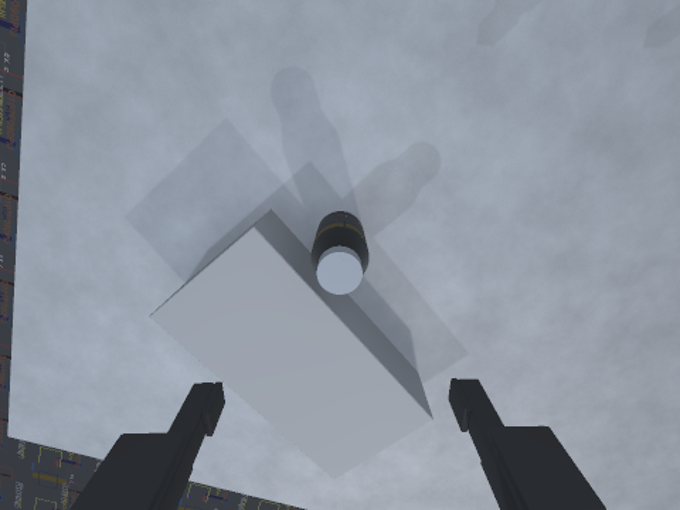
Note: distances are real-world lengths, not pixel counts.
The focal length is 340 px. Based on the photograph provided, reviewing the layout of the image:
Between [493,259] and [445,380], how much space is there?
14.3 centimetres

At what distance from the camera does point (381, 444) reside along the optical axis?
0.311 meters

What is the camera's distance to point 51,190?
0.999 ft

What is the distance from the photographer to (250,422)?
388 millimetres

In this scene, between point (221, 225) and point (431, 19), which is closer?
point (431, 19)

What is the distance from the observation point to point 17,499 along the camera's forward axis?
4.529ft

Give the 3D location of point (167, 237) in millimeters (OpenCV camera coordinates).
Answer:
(-160, -17, 318)

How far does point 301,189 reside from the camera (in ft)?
0.992

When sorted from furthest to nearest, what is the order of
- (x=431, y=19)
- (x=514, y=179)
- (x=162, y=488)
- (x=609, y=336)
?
(x=609, y=336) > (x=514, y=179) > (x=431, y=19) > (x=162, y=488)

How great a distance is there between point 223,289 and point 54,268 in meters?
0.196

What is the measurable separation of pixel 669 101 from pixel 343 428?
39.1 centimetres

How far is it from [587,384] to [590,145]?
255 millimetres

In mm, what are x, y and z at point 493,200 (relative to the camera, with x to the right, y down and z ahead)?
(139, -49, 304)

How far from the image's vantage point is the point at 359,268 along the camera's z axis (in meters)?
0.220

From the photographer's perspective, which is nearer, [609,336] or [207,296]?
[207,296]

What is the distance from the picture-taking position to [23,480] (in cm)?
134.7

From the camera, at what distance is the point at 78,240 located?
12.56 inches

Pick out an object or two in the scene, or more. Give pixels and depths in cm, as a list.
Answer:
- bottle [340, 254]: 21.7 cm
- box [296, 349]: 27.9 cm
